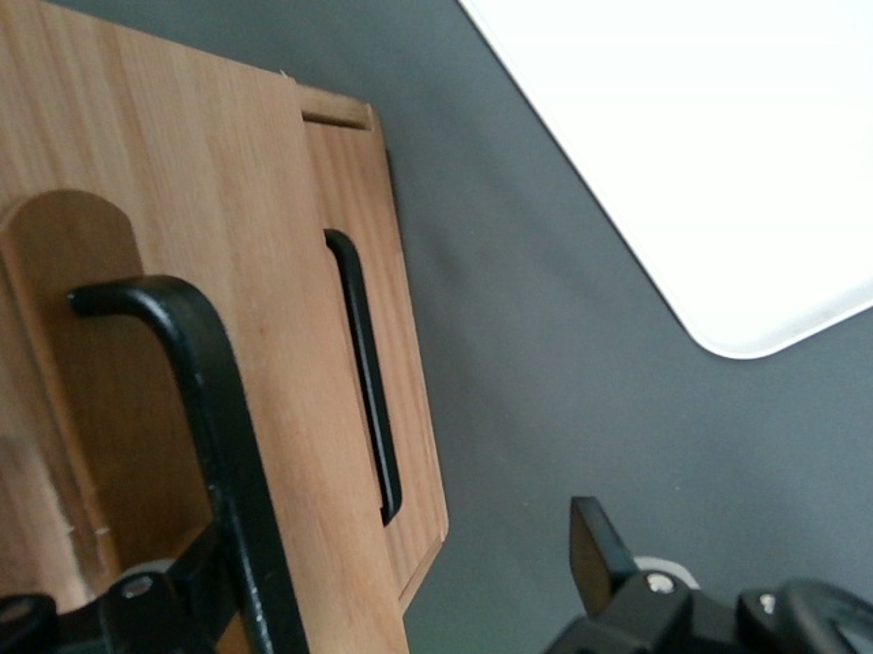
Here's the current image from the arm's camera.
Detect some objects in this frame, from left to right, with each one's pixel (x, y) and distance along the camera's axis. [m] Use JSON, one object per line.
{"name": "wooden cabinet", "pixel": [228, 177], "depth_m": 0.186}
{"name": "white board", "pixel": [729, 145], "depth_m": 0.300}

